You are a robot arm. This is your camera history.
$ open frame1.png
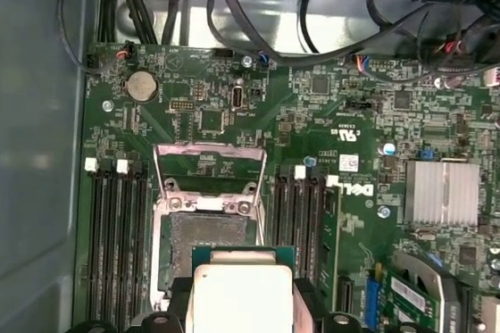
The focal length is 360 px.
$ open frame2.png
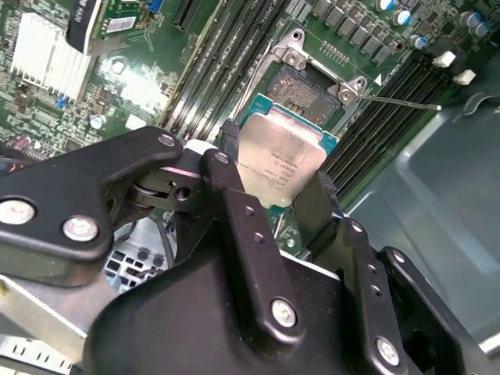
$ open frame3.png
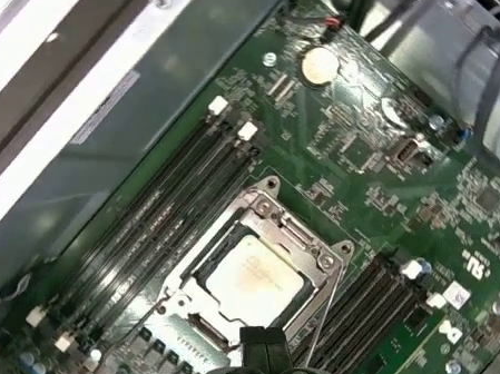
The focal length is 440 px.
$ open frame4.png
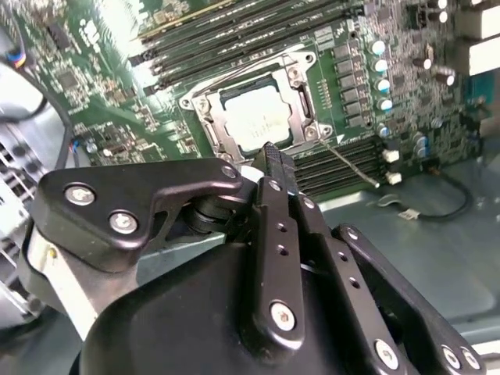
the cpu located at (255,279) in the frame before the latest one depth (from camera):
24 centimeters
